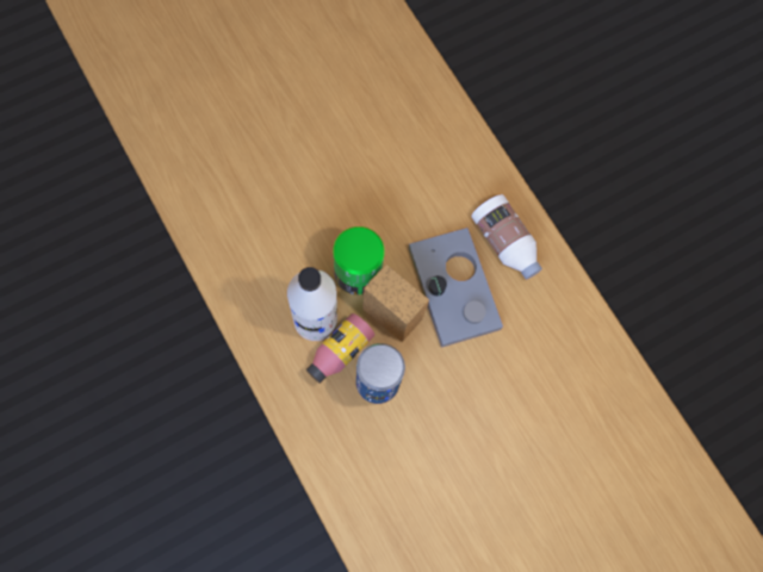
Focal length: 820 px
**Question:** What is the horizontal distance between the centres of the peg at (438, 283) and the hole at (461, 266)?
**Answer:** 5.2 centimetres

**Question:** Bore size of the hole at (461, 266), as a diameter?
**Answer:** 4.8 centimetres

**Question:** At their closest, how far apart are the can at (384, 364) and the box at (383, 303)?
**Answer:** 3.8 centimetres

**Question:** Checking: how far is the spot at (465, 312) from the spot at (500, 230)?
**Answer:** 13.7 centimetres

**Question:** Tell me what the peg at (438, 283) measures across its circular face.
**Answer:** 2.6 centimetres

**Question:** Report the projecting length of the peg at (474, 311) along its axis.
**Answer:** 1.3 centimetres

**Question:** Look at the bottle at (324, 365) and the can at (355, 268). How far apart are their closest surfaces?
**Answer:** 3.6 centimetres

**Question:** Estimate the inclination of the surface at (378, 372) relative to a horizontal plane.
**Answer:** 0°

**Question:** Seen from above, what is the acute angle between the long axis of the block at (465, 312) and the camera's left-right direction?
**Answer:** 73°

